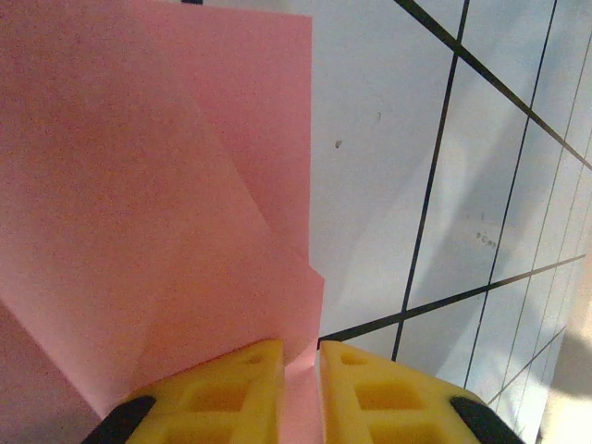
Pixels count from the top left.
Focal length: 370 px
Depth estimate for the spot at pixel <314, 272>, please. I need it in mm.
About 91 millimeters.
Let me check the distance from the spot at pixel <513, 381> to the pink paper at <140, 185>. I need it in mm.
About 377 millimeters.
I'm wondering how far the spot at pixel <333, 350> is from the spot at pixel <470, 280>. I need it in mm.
About 133 millimeters.
